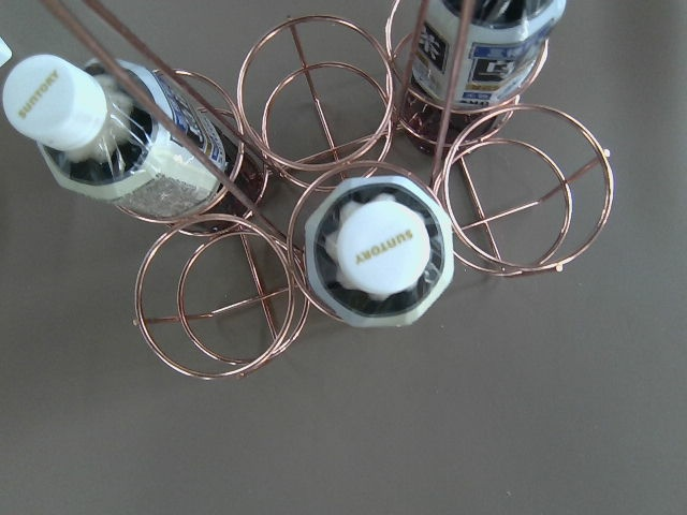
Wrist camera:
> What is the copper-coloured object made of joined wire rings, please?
A wire bottle holder.
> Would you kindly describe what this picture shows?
The picture looks down on a copper-coloured wire rack with several round holders, three of which hold dark bottles, on a plain grey surface.
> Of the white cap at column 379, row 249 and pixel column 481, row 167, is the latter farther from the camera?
yes
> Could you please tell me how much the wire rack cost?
I'm sorry, but the photo can't tell me the price of the rack.
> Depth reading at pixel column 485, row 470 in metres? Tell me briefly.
Its depth is about 0.358 meters.
